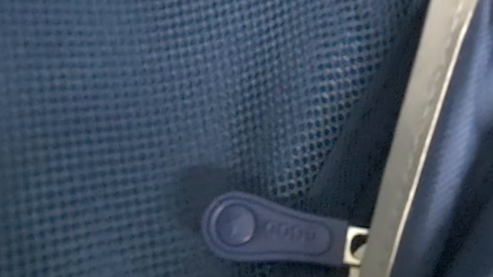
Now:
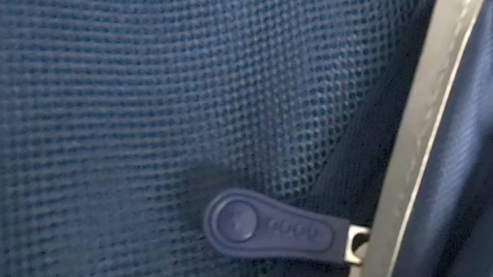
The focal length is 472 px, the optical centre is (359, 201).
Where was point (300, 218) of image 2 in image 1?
moved
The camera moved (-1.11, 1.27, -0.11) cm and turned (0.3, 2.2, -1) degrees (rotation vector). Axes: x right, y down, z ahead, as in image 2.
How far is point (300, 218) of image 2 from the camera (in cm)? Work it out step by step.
Same point in image 1: it moved, so can't triangulate
Depth by eye ≈ 10.4 cm
